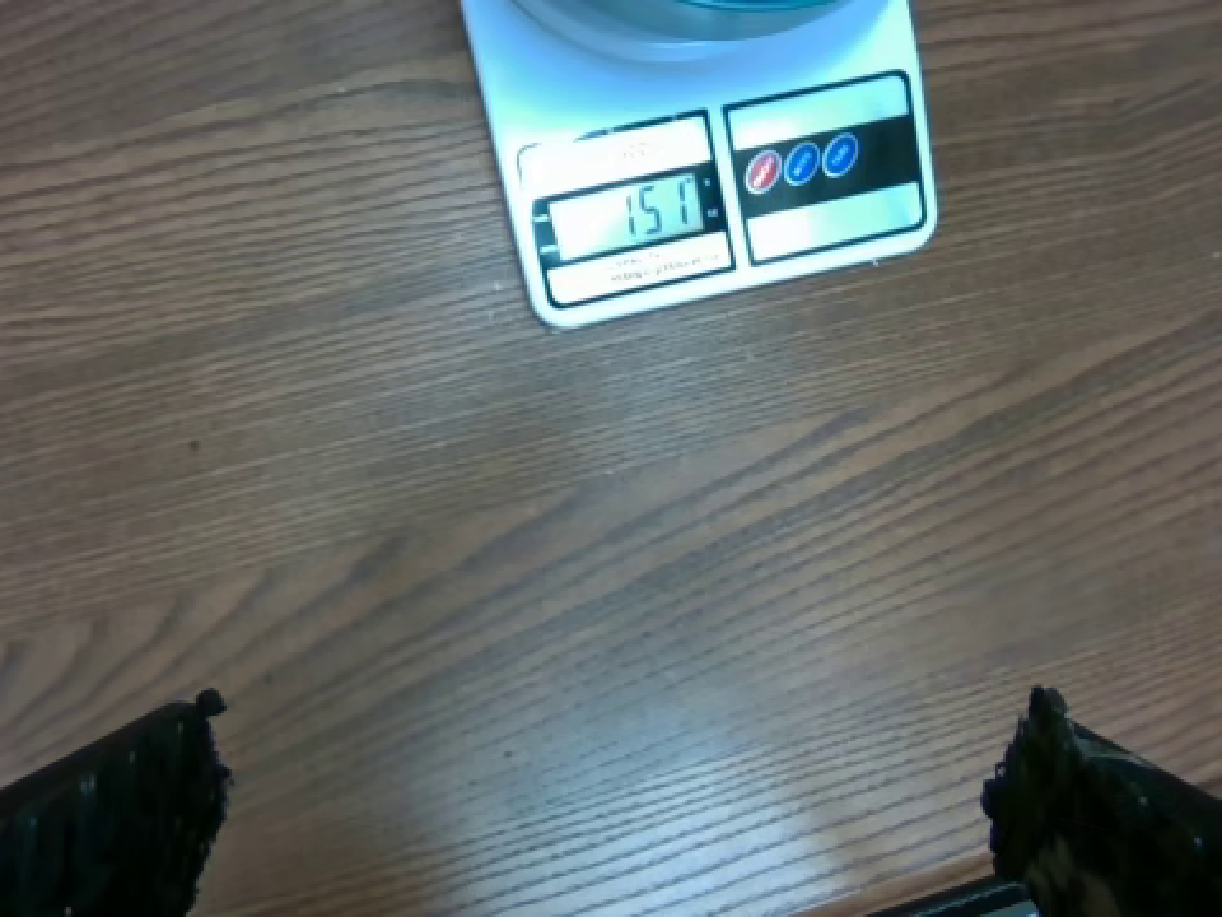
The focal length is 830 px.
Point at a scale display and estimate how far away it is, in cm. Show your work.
Location: (650, 212)
Endpoints: (556, 232), (698, 201)
Span in the image = sqrt((698 - 556)^2 + (232 - 201)^2) = 145 px
Actual span ≈ 5.1 cm
Distance = focal length * actual span / span in the image = 830 * 5.1 / 145 = 29.2 cm
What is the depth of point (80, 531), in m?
0.299
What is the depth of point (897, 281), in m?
0.320
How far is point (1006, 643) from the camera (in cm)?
33.8
